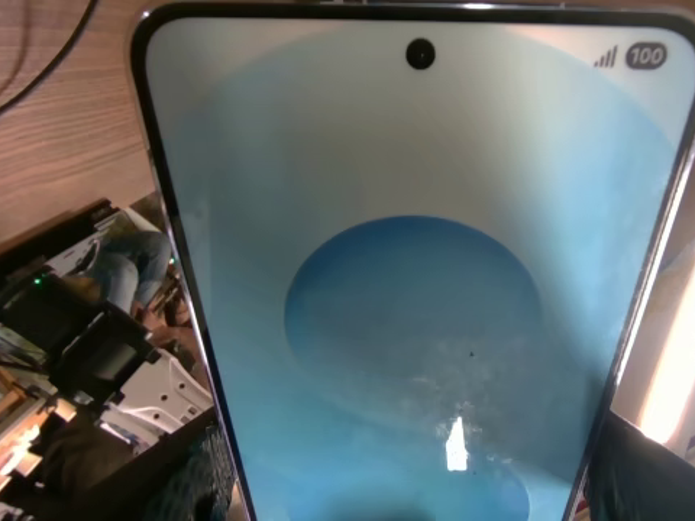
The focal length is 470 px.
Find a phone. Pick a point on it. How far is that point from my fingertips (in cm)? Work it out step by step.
Where the fingertips would meet: at (408, 428), depth ≈ 9.5 cm
Phone: at (420, 158), depth ≈ 6.3 cm
Forward = object depth - fingertip depth = 6.3 - 9.5 = -3.2 cm
Right of the fingertips ≈ 0.2 cm
Down from the fingertips ≈ -4.8 cm
Distance = √(forward² + right² + down²) = √((-3.2)² + 0.2² + (-4.8)²) = 5.8 cm
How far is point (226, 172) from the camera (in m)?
0.065
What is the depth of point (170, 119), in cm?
6.2
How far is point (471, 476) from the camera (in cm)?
8.9
